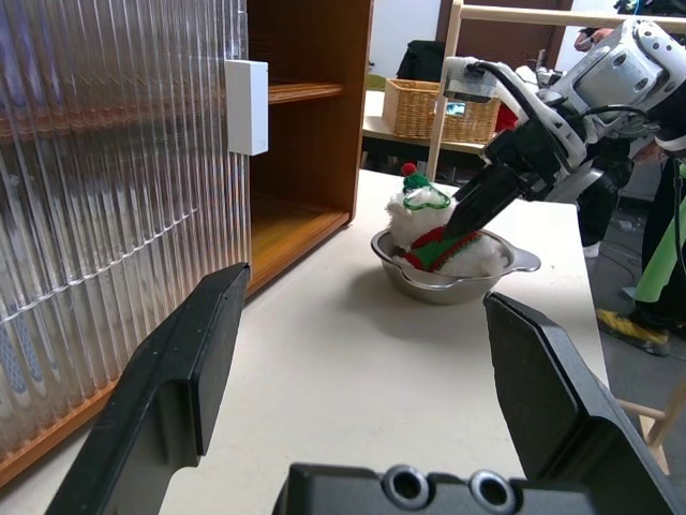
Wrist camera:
Question: How far back from the lens is the steel bowl at (x=449, y=282) in millimetres?
Answer: 348

Question: Find the depth of the spot at (x=442, y=289). Use millimetres.
Answer: 348

Question: Identify whichever of the spot at (x=26, y=265) and the spot at (x=468, y=120) lies farther from the camera.
Answer: spot at (x=468, y=120)

Question: what is distance of the spot at (x=213, y=341) to the camera
Use millimetres.
Answer: 75

Question: depth of the spot at (x=271, y=396)
Use millimetres.
Answer: 263

Question: Estimate the camera's range to the spot at (x=416, y=373). Use millimetres.
Answer: 289

Question: Checking: how far is the spot at (x=236, y=176) from my camera right now in millimetres?
Answer: 279

